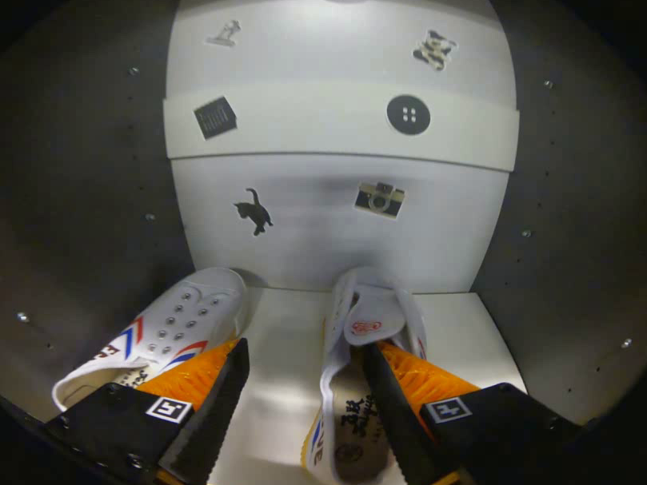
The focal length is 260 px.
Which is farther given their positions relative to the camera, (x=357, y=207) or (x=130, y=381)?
(x=357, y=207)

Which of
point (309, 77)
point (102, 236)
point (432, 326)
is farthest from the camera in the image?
point (432, 326)

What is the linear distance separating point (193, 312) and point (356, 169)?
0.20m

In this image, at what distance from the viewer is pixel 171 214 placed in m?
0.24

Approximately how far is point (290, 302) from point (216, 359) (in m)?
0.14

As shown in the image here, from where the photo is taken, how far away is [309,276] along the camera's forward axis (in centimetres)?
28.3

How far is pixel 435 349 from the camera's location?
7.52 inches

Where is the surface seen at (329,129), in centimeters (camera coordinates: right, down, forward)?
(0.6, -10.8, 20.1)

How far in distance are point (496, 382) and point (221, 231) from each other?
0.31 m

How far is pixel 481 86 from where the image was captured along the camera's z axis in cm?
16.2

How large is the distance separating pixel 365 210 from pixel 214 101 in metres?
0.18

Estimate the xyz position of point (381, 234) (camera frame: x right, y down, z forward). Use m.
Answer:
(0.056, -0.009, 0.248)

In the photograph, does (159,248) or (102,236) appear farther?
(159,248)

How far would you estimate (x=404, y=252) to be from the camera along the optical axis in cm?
25.8

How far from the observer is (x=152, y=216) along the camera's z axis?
205 mm

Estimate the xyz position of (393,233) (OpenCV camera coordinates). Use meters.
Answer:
(0.068, -0.010, 0.247)

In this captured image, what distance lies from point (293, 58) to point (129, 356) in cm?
30.1

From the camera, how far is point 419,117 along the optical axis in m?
0.19

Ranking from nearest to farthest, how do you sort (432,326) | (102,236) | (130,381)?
(130,381) → (102,236) → (432,326)

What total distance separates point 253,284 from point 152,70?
11.56 inches

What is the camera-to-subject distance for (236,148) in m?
0.21

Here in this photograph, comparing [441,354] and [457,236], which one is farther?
[457,236]

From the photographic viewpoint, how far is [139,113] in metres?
0.16
